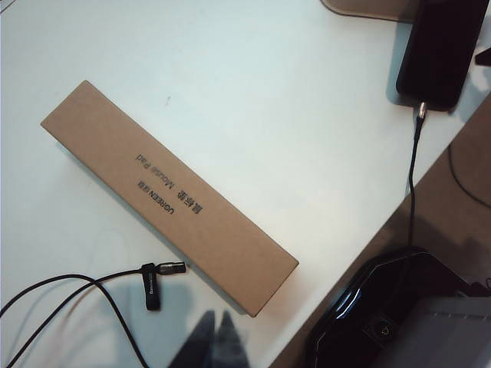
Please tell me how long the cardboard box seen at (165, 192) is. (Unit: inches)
11.5 inches
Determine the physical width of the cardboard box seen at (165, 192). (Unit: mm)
65 millimetres
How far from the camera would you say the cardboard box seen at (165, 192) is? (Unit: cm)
34.4 centimetres
